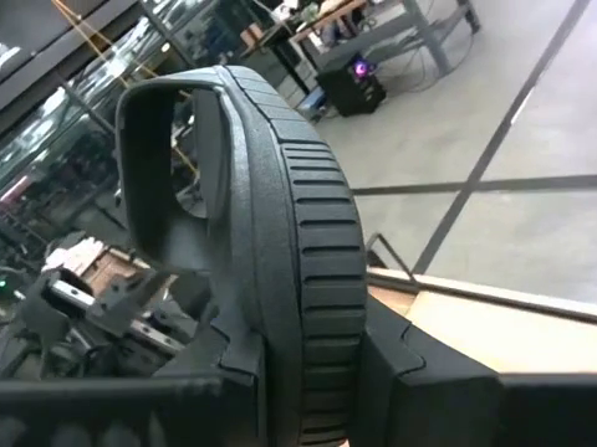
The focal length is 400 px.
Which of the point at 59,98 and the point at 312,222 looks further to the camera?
the point at 59,98

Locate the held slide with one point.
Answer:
(282, 236)

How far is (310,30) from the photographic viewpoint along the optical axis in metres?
3.711

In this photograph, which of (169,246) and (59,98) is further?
(59,98)

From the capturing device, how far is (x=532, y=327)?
1.649 ft

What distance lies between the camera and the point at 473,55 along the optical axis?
3.186m

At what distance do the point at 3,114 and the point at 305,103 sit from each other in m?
3.074

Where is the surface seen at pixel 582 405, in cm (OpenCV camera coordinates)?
(2.5, 1.6, 3.7)

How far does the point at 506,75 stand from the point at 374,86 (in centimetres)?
116.9

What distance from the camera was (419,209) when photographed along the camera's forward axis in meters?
2.312

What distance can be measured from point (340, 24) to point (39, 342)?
3.929 meters

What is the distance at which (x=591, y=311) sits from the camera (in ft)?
1.584

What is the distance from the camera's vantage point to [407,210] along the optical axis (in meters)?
2.368

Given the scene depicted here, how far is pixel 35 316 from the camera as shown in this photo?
0.295m

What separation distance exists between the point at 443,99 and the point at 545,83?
2.353 ft

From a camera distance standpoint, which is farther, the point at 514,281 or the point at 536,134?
the point at 536,134

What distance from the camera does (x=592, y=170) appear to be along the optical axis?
5.817 feet

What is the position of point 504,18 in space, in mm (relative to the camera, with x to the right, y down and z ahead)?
(1592, -1601, 3250)
